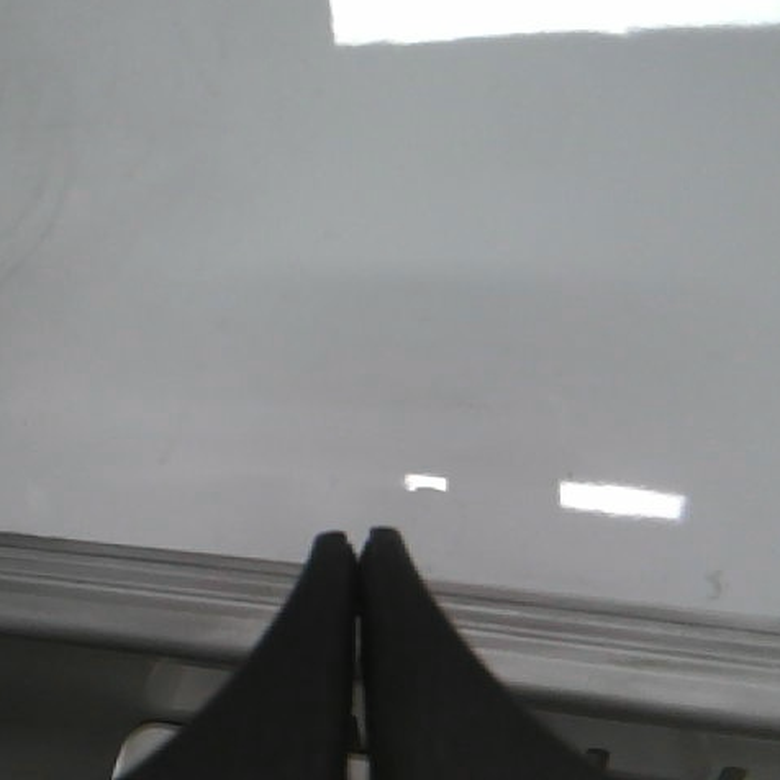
> Find the offset of the rail located at (564, 626) from the fingertip point, expressed in the gripper frame. Measure in cm.
Right by 4.0 cm, down by 3.1 cm and forward by 3.0 cm
